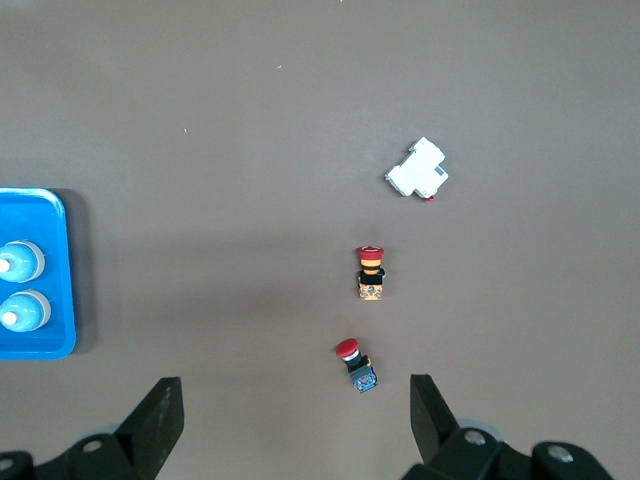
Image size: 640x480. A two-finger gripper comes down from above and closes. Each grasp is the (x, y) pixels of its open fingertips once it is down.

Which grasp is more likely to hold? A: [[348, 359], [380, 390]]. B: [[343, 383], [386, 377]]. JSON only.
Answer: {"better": "B", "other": "finger_hits_object"}

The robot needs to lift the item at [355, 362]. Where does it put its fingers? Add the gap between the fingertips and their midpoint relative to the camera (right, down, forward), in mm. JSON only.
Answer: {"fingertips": [[342, 370], [373, 353]], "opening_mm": 57, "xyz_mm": [57, 192, 615]}

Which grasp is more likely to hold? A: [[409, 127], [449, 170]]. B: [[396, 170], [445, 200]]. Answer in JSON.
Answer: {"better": "A", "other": "finger_hits_object"}

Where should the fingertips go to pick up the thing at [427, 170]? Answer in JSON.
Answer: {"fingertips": [[398, 153], [440, 191]]}

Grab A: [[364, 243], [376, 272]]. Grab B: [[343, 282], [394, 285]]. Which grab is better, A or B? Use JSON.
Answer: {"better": "B", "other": "finger_hits_object"}

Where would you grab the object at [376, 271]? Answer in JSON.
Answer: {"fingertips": [[352, 272], [389, 271]]}

